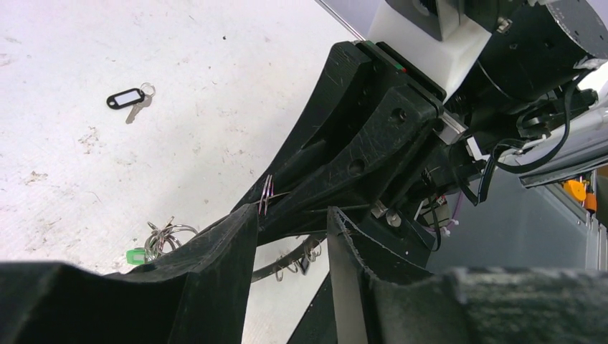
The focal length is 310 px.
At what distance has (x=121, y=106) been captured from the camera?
0.41 m

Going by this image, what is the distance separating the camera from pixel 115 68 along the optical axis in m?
0.43

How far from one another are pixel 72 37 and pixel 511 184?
0.86 m

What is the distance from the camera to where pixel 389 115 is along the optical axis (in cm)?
14.6

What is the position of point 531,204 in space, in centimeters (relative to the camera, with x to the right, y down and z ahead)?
(51.7, 6.5, 69.2)

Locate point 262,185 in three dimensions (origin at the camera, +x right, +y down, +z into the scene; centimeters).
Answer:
(-2.3, 0.5, 18.0)

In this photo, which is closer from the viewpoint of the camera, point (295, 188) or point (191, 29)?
point (295, 188)

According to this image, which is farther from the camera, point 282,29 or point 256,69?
point 282,29

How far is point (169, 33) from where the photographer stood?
19.05 inches

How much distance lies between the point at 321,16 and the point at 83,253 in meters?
0.59

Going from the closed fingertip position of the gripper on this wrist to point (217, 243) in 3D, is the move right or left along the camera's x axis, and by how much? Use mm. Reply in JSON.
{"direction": "left", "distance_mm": 21}

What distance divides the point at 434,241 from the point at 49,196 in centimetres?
55.3

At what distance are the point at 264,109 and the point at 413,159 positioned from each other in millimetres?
363

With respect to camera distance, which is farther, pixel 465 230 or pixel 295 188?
pixel 465 230

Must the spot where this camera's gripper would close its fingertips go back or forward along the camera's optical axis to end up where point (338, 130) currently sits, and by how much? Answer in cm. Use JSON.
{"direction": "forward", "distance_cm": 3.4}

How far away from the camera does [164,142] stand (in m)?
0.42

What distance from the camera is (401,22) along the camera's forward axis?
0.16m

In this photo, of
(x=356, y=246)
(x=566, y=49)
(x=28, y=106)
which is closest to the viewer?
(x=356, y=246)

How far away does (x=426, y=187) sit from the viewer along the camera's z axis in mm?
497

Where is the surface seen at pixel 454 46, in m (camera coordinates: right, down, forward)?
(0.069, -0.059, 0.140)

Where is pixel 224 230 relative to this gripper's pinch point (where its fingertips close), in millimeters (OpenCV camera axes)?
(-22, 2, -43)

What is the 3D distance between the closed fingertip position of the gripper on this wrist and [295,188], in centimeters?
2.6

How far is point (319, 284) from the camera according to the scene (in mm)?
429

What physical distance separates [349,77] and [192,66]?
1.282 feet

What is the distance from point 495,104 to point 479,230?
0.48m

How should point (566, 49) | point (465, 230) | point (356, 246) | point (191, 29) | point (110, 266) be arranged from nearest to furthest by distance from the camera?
point (356, 246) → point (566, 49) → point (110, 266) → point (191, 29) → point (465, 230)

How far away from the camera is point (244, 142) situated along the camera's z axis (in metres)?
0.46
